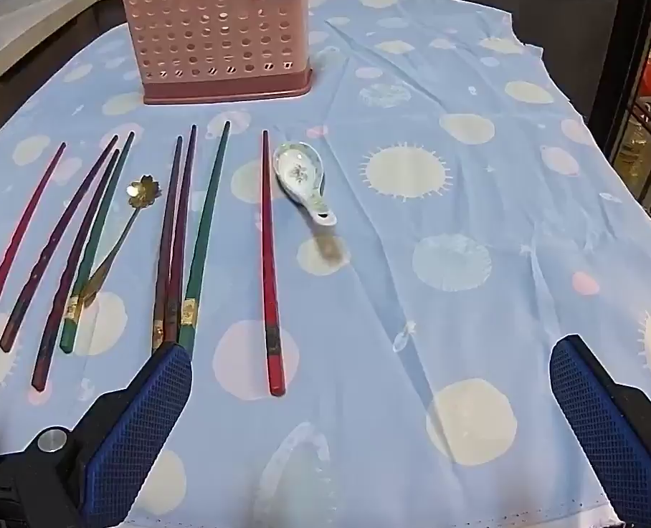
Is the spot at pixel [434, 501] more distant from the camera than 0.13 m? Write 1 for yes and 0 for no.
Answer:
1
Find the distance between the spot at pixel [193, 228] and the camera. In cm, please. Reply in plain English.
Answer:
The camera sees the spot at pixel [193, 228] at a depth of 30.1 cm.
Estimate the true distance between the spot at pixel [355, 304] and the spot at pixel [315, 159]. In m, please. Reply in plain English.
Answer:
The actual distance between the spot at pixel [355, 304] and the spot at pixel [315, 159] is close to 0.132 m.
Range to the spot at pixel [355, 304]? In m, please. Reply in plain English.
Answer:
From the lens, the spot at pixel [355, 304] is about 0.252 m away.
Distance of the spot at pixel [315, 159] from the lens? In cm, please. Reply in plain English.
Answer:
Measured from the camera, the spot at pixel [315, 159] is 33.3 cm away.
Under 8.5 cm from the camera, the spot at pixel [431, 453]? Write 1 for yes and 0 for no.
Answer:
0
